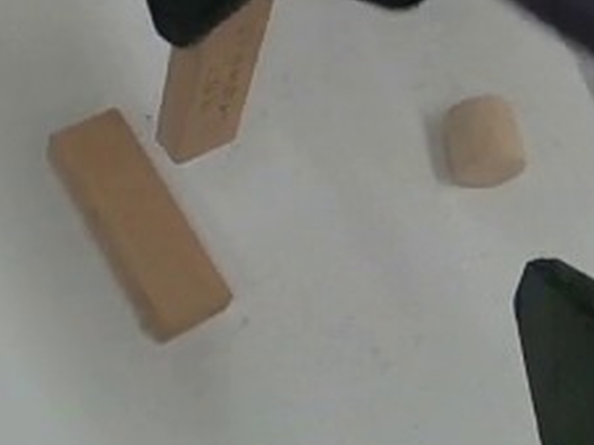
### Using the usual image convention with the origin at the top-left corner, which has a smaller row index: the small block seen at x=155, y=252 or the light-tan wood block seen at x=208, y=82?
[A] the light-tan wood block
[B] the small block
A

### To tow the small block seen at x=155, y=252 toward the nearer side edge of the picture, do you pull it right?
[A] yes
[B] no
B

